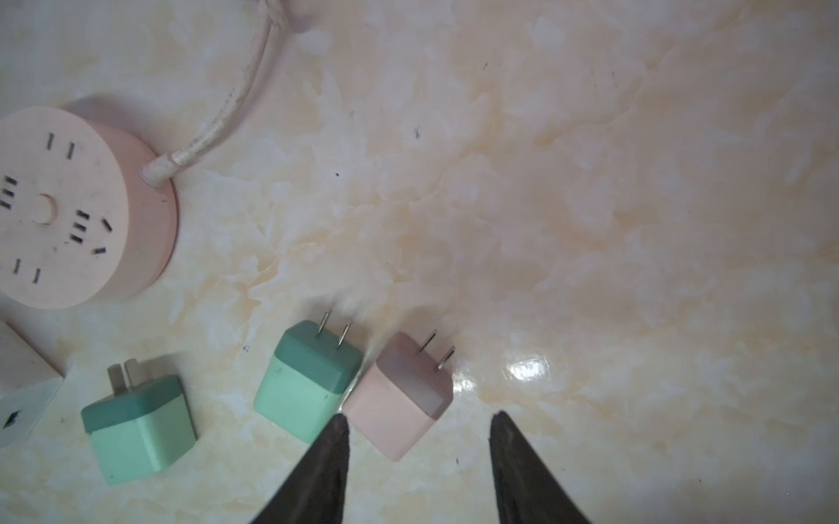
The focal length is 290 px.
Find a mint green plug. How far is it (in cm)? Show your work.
Pixel: (316, 363)
Edge pixels: (273, 353), (344, 392)
Apparent span = sqrt((344 - 273)^2 + (392 - 353)^2) = 81 px
Real span: about 4.0 cm
Depth = focal length * real span / apparent span = 290 * 4.0 / 81 = 14.3 cm
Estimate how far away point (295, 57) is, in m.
0.168
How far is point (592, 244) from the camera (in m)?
0.158
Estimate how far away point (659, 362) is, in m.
0.158
